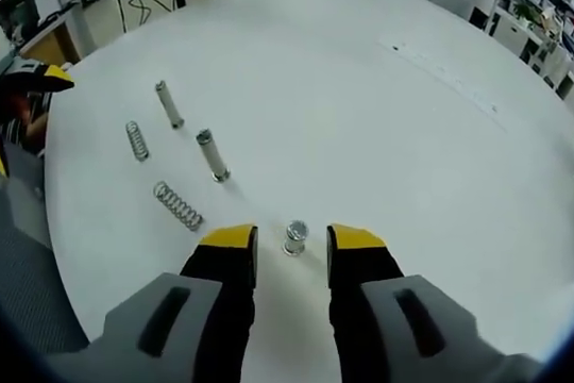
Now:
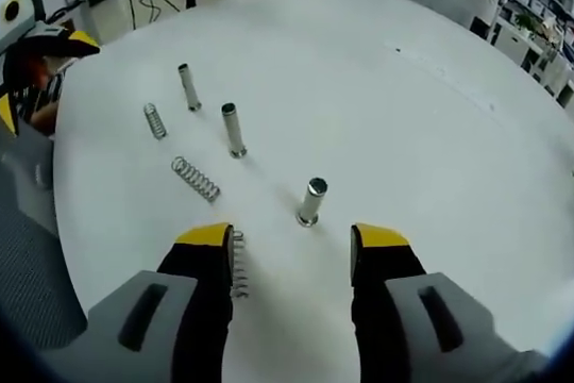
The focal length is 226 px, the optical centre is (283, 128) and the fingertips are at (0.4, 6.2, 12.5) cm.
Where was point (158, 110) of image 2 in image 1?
[141, 128]
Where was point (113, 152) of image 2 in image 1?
[98, 174]
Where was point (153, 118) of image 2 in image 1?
[135, 138]
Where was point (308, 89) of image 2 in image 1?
[298, 99]
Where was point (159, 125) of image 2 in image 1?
[142, 145]
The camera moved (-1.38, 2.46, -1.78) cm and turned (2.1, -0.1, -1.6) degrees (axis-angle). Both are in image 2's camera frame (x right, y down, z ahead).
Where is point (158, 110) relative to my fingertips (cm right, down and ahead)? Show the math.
Match in image 1: (141, 128)
Lens distortion: significant, but it mostly cancels in the depth
With the camera's turn undone = (141, 128) rotated by (-2.1, 0.1, 1.6) degrees = (141, 132)
Shift in y = 132 - 110 = 22 px
Pixels from centre = 132 - 128 = 4 px
Depth = (focal length * move down - pixels from centre * move ahead) / shift = (226 * 2.46 - 4 * (-1.78)) / 22 = (555.96 - (-7.12)) / 22 = 563.08 / 22 = 25.6 cm
Right of the camera ~ -16.0 cm
Down from the camera ~ -2.4 cm
From the fingertips = (right, down, depth) - fingertips = (-16.0, -2.4, 25.6) - (0.4, 6.2, 12.5) = (-16.4, -8.6, 13.1) cm
Between the fingers? no
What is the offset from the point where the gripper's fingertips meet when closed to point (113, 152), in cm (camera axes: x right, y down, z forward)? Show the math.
Match in image 1: (98, 174)
Lens distortion: too large to triangulate
Depth by eye ~ 20.2 cm
Right of the camera ~ -19.5 cm
Down from the camera ~ 2.7 cm
From the fingertips = (right, down, depth) - fingertips = (-19.5, 2.7, 20.2) - (0.4, 6.2, 12.5) = (-19.9, -3.5, 7.7) cm
Between the fingers? no
